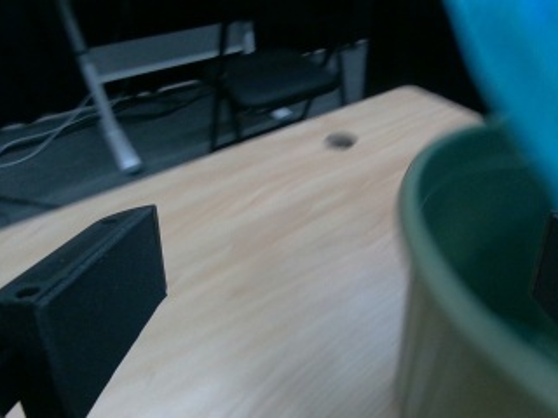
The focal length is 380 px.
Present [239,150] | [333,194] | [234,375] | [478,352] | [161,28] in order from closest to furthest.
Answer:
[478,352] < [234,375] < [333,194] < [239,150] < [161,28]

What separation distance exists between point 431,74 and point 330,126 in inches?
35.05

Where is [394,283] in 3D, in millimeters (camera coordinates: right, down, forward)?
(121, 77, 382)

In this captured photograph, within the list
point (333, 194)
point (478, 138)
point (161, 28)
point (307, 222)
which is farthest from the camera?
point (161, 28)

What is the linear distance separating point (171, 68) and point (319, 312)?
6.858 feet

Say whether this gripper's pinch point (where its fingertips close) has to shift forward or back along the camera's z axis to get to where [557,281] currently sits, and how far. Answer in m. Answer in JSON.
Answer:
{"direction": "back", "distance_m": 0.031}

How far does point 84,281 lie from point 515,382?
134mm

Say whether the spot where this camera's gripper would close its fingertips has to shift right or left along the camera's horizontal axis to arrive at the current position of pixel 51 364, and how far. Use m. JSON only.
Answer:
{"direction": "left", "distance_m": 0.054}

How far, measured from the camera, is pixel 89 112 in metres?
2.02

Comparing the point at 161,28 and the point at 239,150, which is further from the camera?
the point at 161,28

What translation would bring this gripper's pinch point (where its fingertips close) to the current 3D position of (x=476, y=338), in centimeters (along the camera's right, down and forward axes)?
(5.1, 4.0, 1.8)

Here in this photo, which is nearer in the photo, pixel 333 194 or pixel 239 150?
pixel 333 194

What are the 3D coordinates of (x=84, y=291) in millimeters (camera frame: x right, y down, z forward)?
(-32, 14, 66)

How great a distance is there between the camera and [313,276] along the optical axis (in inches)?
15.65

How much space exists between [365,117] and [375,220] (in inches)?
10.38

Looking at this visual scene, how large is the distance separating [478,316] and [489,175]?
0.15 meters

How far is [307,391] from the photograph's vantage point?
1.013 ft

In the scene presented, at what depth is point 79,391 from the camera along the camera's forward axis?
0.06 m

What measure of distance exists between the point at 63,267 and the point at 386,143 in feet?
1.86

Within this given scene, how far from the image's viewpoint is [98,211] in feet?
1.63

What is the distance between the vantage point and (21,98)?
189.9cm

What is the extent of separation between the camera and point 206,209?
1.598ft

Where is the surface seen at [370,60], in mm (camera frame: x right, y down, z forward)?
(383, -620, 1539)

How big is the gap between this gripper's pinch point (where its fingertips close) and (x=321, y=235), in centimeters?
33.2

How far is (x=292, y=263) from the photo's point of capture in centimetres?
41.2

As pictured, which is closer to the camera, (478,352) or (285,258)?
(478,352)

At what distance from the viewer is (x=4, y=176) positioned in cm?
167.8
